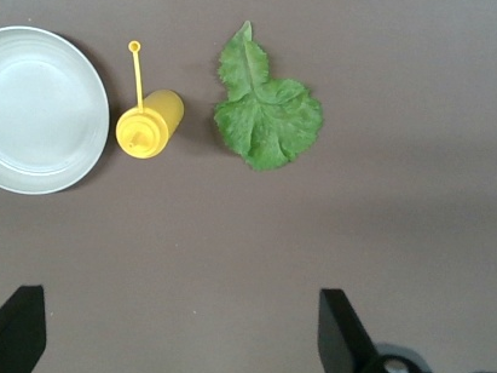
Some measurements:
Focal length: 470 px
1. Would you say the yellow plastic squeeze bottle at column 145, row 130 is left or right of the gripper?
left
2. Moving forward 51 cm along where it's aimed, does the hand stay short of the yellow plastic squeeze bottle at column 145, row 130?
no
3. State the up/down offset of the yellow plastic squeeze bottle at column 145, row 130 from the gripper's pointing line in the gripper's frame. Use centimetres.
up 3.0 cm
